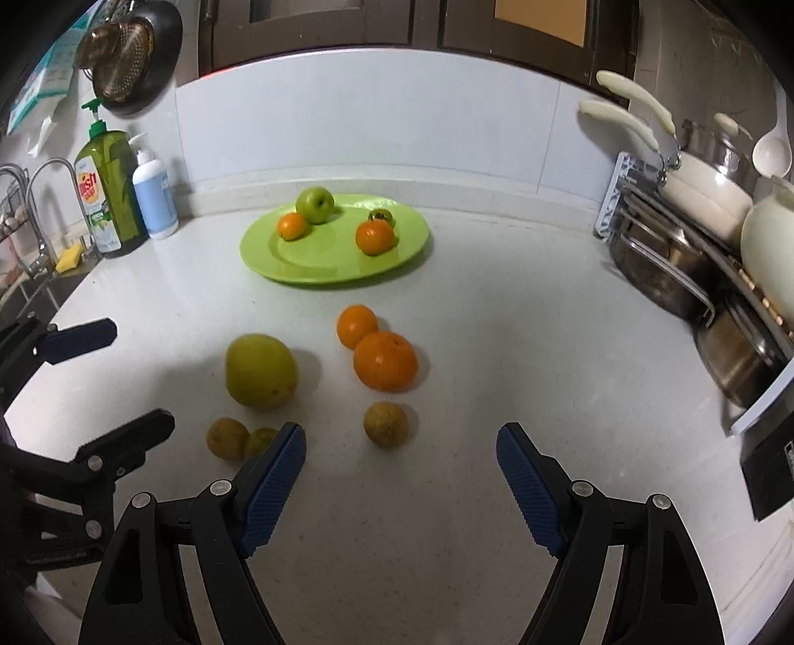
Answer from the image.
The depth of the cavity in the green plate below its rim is 1.6 centimetres.
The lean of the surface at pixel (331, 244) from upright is 89 degrees.
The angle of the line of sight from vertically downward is 47 degrees.
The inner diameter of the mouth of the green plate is 19.9 centimetres.
